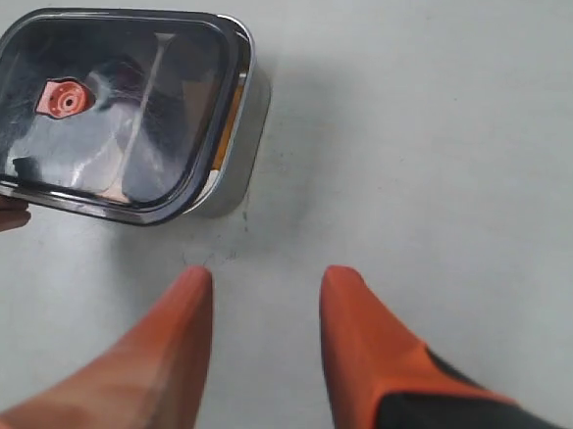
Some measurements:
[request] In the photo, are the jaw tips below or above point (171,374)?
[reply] Above.
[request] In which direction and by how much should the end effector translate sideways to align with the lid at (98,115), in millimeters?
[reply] Left by 111 mm.
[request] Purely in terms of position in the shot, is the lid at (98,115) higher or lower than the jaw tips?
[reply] Higher.
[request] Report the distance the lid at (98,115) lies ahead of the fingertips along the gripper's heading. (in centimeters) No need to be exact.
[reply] Approx. 21 cm.
